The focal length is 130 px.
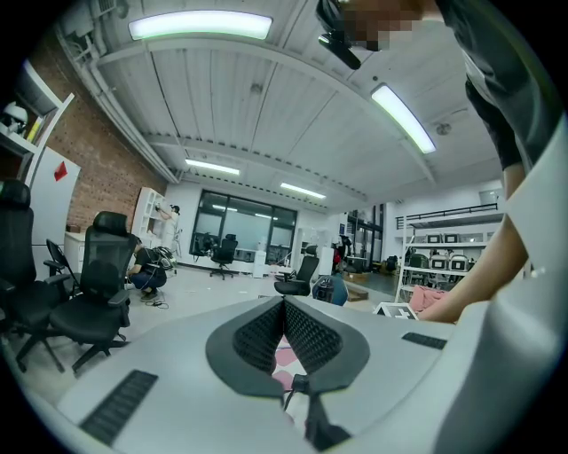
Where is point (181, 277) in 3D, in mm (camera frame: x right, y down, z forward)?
(-2504, 1221, 2745)

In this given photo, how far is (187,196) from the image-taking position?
380.4 cm

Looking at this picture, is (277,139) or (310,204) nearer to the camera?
(277,139)

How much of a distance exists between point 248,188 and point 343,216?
159.67 inches

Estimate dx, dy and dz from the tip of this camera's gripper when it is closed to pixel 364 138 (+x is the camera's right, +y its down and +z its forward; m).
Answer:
(1.294, -1.483, 1.602)

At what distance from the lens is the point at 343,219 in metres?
5.53

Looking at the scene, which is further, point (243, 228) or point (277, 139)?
point (243, 228)

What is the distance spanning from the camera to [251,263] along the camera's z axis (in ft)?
14.02

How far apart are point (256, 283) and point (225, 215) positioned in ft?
8.16

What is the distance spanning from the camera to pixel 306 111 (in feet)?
4.88

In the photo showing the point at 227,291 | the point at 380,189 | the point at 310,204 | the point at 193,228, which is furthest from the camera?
the point at 310,204

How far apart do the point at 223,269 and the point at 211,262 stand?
0.42 m

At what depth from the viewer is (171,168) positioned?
3357 mm

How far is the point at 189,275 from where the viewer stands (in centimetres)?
302.3

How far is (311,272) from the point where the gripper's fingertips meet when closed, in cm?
229.3

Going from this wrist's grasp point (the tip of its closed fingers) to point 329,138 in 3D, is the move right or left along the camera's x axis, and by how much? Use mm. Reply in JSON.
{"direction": "right", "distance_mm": 767}

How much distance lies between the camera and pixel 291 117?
1.63 metres

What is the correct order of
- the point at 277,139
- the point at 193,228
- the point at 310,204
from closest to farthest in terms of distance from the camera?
the point at 277,139 → the point at 193,228 → the point at 310,204

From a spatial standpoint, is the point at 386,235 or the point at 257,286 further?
the point at 386,235

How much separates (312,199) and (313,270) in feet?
10.17

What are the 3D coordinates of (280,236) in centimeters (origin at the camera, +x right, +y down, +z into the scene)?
(-7.0, 31.1, 493.0)

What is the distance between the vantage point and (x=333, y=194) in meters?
4.02

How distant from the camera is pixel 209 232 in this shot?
13.639ft

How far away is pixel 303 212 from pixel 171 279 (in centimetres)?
464.7

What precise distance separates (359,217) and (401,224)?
6.714 ft

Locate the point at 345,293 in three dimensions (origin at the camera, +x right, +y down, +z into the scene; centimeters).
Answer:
(78.5, 82.7, 148.5)

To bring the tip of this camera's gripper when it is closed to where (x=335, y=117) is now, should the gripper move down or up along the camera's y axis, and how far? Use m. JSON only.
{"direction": "up", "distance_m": 1.603}
